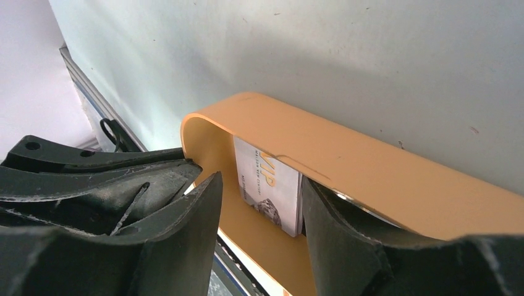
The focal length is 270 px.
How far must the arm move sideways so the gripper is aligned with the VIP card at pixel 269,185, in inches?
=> right by 0.2 inches
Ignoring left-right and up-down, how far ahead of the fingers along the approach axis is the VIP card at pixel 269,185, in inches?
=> 0.2 inches
